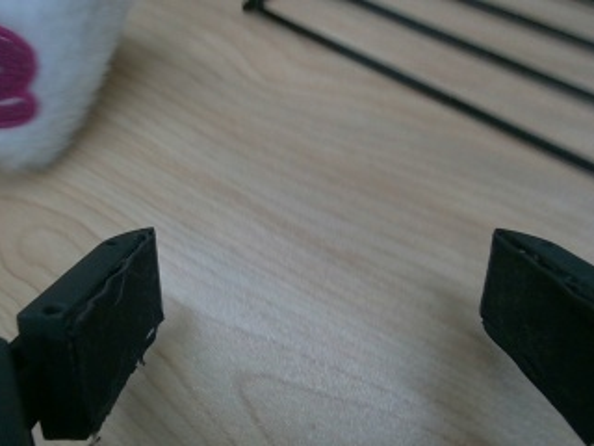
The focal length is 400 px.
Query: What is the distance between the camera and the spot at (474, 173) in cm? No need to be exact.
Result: 13 cm.
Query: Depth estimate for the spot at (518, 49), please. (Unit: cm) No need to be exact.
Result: 17 cm.
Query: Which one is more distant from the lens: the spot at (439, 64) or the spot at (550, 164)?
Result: The spot at (439, 64).
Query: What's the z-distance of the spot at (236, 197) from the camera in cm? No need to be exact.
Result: 13 cm.
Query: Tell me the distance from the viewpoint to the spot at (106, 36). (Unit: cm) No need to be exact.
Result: 13 cm.
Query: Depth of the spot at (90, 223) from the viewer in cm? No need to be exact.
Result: 12 cm.
